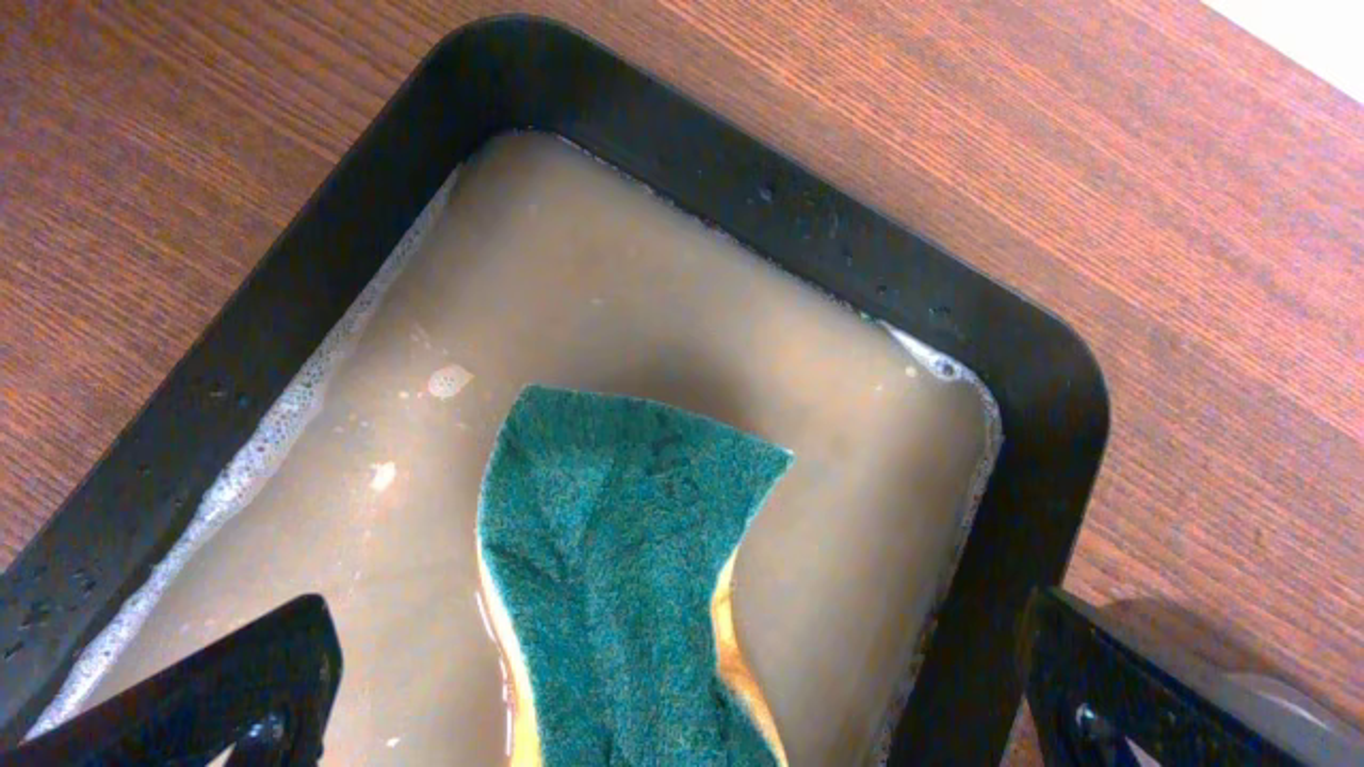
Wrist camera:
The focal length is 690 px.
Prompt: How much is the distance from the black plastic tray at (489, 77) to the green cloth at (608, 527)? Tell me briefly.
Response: Estimated: 12 cm.

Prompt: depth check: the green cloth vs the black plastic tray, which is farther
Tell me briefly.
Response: I think the black plastic tray.

